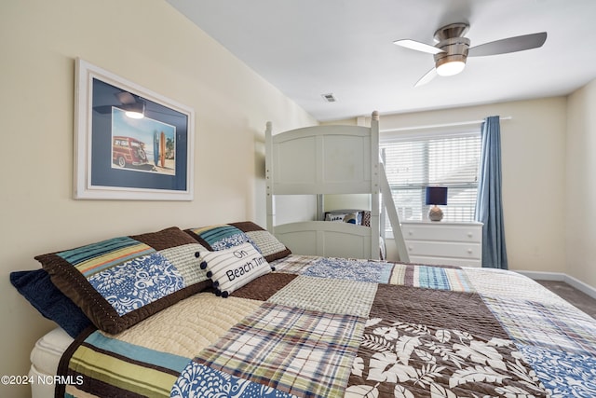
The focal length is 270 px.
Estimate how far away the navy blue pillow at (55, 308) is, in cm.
95.8
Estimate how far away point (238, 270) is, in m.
1.39
